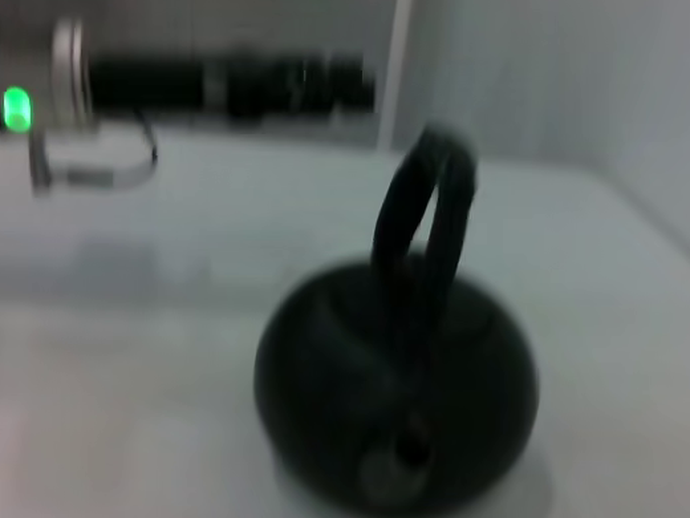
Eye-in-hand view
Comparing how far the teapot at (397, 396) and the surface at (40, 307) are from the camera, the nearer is the teapot at (397, 396).
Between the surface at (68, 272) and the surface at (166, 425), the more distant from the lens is the surface at (68, 272).
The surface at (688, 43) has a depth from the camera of 64.5 cm.
